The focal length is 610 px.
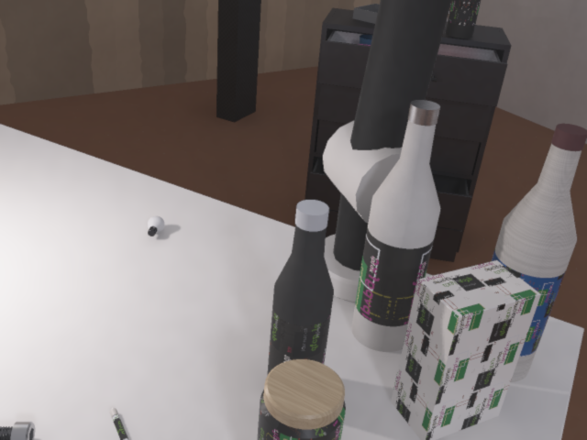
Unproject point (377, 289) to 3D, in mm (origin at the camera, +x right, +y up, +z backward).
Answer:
(97, -80, -707)

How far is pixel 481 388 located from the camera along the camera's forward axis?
624mm

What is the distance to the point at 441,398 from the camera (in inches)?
23.60

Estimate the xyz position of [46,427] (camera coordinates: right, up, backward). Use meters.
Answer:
(-0.246, -0.207, -0.610)

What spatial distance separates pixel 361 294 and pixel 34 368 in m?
0.379

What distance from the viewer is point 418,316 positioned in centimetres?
60.1

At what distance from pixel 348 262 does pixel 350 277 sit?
0.024m

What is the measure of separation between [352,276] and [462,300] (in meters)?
0.262

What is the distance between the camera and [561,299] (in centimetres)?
209.8

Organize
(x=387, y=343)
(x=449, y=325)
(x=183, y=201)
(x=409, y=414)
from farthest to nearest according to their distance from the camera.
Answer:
1. (x=183, y=201)
2. (x=387, y=343)
3. (x=409, y=414)
4. (x=449, y=325)

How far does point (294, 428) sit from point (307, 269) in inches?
6.38

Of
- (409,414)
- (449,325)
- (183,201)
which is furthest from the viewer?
(183,201)

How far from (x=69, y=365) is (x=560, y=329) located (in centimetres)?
61.7

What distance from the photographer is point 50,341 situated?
716mm

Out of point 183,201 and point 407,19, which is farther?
point 183,201

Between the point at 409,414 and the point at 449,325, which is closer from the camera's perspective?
the point at 449,325

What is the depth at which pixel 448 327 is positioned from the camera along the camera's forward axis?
22.11 inches

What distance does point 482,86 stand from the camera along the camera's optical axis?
1838 mm

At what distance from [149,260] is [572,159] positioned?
56.3 cm

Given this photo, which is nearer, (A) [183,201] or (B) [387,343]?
(B) [387,343]

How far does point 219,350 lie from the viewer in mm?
725

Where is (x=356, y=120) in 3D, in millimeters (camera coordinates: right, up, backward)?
(78, 123, -760)

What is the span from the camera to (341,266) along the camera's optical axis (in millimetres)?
837
